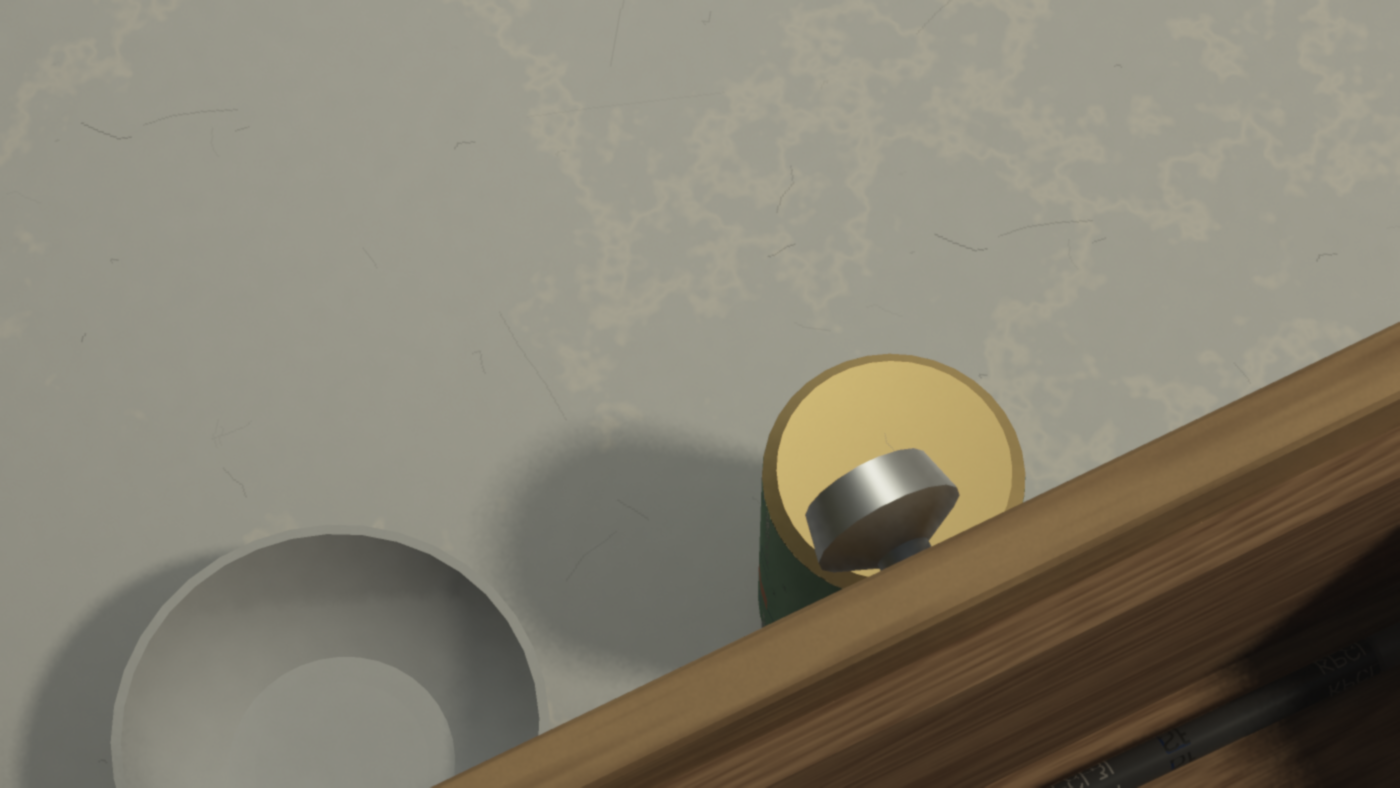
Measured from the camera, the surface at 1396,314 is 114.2 centimetres away.
In this image, the depth of the surface at 1323,597 is roughly 65.1 centimetres.
In the real scene, the surface at 1396,314 and the surface at 1239,239 are separated by 5.5 centimetres, point to point.
